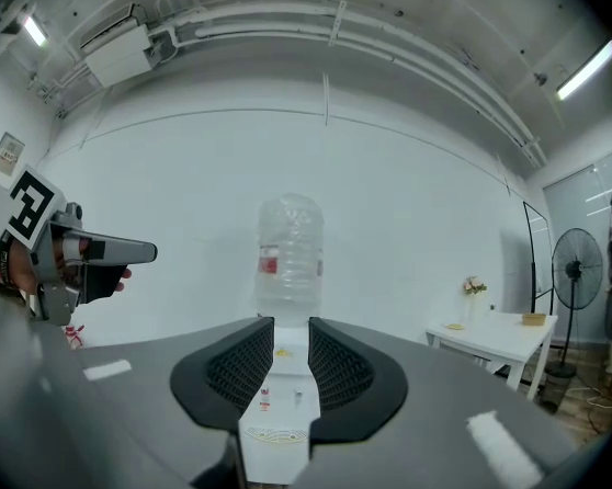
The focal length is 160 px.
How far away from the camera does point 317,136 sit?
946 mm

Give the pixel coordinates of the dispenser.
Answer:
(275, 425)

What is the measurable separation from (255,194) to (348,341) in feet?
2.82

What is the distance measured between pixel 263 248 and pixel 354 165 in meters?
0.76

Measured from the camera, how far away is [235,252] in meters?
0.77

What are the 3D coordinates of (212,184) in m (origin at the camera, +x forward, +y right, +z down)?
(0.801, -0.516, -0.333)

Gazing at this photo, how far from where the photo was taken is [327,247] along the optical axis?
83.6cm

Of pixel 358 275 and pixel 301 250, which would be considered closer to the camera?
pixel 301 250

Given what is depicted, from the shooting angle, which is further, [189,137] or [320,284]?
[189,137]

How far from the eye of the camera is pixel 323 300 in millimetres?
789

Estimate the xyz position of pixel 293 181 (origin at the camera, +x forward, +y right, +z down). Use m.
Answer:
(0.869, -0.065, -0.345)

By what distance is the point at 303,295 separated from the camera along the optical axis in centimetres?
55.4

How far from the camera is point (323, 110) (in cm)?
99.3

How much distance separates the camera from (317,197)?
2.864 feet

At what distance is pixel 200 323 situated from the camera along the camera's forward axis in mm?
683

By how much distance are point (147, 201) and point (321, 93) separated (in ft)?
4.83

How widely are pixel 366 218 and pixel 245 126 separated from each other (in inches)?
37.60
